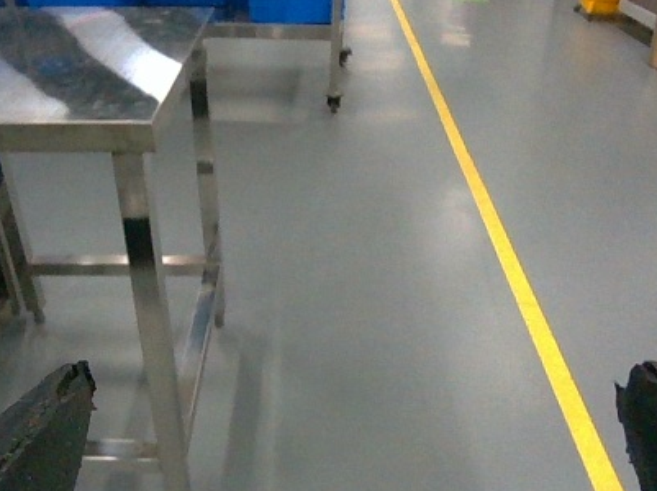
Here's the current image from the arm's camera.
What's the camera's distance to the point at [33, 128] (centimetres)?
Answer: roughly 76 centimetres
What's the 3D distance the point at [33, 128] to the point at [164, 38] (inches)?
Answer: roughly 15 inches
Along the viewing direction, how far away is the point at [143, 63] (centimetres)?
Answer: roughly 96 centimetres
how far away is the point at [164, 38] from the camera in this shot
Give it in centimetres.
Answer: roughly 109 centimetres
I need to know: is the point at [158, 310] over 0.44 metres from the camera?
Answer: yes
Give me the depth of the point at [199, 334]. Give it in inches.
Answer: roughly 54 inches
